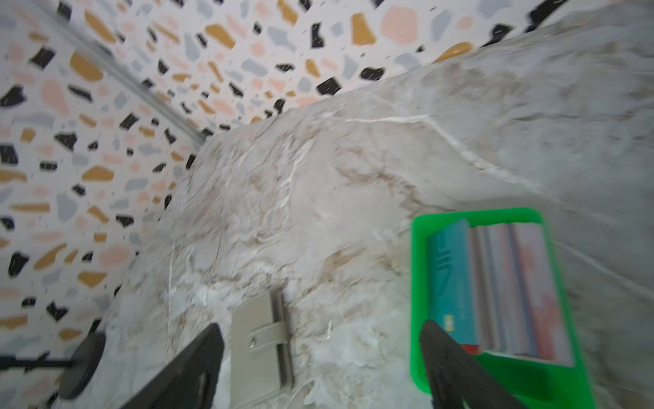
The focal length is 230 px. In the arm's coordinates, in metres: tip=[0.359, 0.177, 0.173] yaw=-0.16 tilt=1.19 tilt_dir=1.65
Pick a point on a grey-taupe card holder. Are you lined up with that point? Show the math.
Grey-taupe card holder: at (262, 377)
Spot straight below the gripper: (409, 363)
Offset right in the picture ~ -0.167 m
Offset up in the picture ~ -0.005 m
Picture right, in the arm's axes = (cos(yaw), sin(yaw)) = (cos(-0.16), sin(-0.16)) = (0.987, -0.159)
Picture up, in the arm's axes = (-sin(yaw), cos(yaw)) = (0.159, 0.987)
Move = offset right * picture right + offset up * picture up = -0.167 * (0.987, -0.159) + (-0.005) * (0.159, 0.987) = (-0.166, 0.022) m
New position = tip + move = (0.359, 0.177) + (-0.166, 0.022) = (0.193, 0.199) m
Length of the move = sqrt((-0.166)**2 + 0.022**2) = 0.167 m
Lined up (within 0.02 m)? 0.167 >= 0.02, so no
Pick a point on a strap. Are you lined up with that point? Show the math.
Strap: at (269, 335)
Spot straight below the gripper: (409, 363)
Offset right in the picture ~ -0.158 m
Offset up in the picture ~ 0.033 m
Picture right, in the arm's axes = (cos(yaw), sin(yaw)) = (cos(-0.16), sin(-0.16)) = (0.987, -0.159)
Picture up, in the arm's axes = (-sin(yaw), cos(yaw)) = (0.159, 0.987)
Move = offset right * picture right + offset up * picture up = -0.158 * (0.987, -0.159) + 0.033 * (0.159, 0.987) = (-0.151, 0.058) m
New position = tip + move = (0.359, 0.177) + (-0.151, 0.058) = (0.208, 0.235) m
Length of the move = sqrt((-0.151)**2 + 0.058**2) = 0.162 m
Lined up (within 0.02 m)? 0.162 >= 0.02, so no
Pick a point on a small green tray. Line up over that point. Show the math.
Small green tray: at (548, 387)
Spot straight below the gripper: (409, 363)
Offset right in the picture ~ 0.091 m
Offset up in the picture ~ -0.017 m
Picture right, in the arm's axes = (cos(yaw), sin(yaw)) = (cos(-0.16), sin(-0.16)) = (0.987, -0.159)
Picture up, in the arm's axes = (-sin(yaw), cos(yaw)) = (0.159, 0.987)
Move = offset right * picture right + offset up * picture up = 0.091 * (0.987, -0.159) + (-0.017) * (0.159, 0.987) = (0.087, -0.031) m
New position = tip + move = (0.359, 0.177) + (0.087, -0.031) = (0.446, 0.146) m
Length of the move = sqrt(0.087**2 + (-0.031)**2) = 0.092 m
Already lined up (within 0.02 m)? 0.092 >= 0.02, so no
